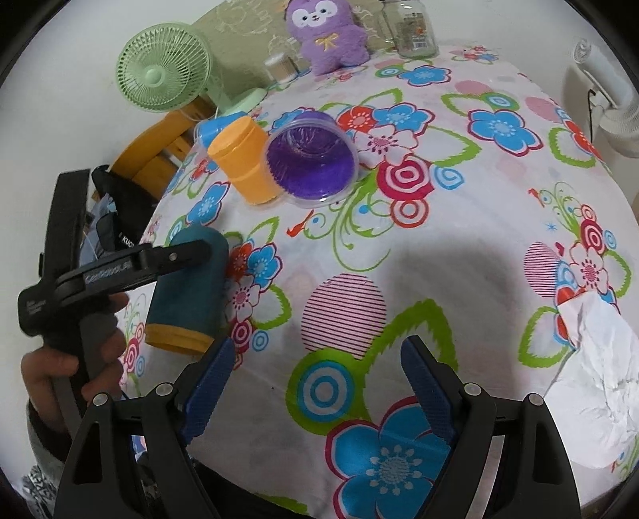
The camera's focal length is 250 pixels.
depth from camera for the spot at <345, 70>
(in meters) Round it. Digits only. 0.35
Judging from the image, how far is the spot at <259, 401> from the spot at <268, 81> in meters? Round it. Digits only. 0.68
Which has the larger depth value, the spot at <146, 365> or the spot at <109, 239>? spot at <109, 239>
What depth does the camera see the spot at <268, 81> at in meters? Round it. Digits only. 0.48
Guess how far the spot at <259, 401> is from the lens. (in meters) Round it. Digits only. 0.15
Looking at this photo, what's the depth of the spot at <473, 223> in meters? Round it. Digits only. 0.14
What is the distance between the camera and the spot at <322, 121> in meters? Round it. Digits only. 0.15
